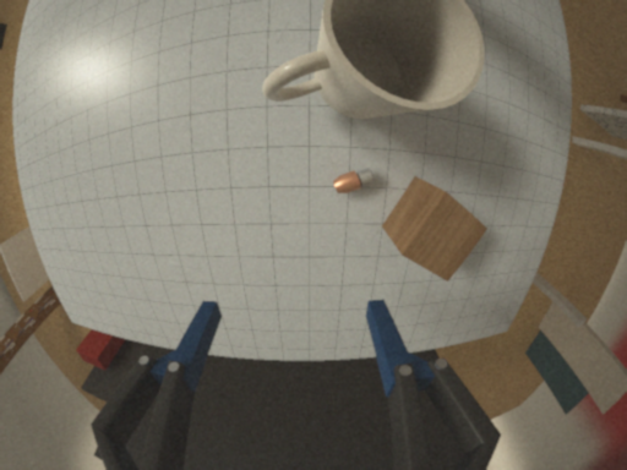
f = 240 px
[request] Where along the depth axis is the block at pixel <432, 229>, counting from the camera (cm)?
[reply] About 16.9 cm
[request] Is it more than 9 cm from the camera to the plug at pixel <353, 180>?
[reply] Yes
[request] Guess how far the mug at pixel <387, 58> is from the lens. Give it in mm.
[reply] About 163 mm
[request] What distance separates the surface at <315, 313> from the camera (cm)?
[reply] About 27.5 cm
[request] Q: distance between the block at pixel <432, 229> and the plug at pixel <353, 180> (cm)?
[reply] About 7.5 cm
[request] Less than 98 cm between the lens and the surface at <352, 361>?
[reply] Yes
